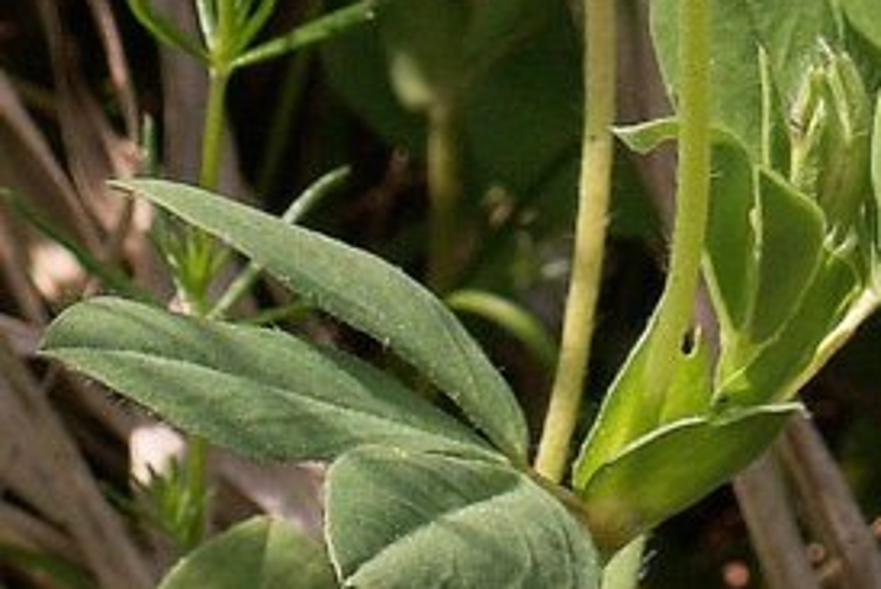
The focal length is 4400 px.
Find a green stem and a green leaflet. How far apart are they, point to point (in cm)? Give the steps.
Green stem: pixel (590, 4), depth ≈ 22.6 cm
Green leaflet: pixel (245, 384), depth ≈ 20.4 cm
Gap in the image plane ≈ 2.3 cm
Depth gap = 22.6 − 20.4 = 2.2 cm
Straight-line distance = √(gap in the image plane² + depth gap²) = √(2.3² + 2.2²) = 3.2 cm
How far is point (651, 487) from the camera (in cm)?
21.4
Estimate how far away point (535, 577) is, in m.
0.198
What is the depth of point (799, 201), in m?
0.212
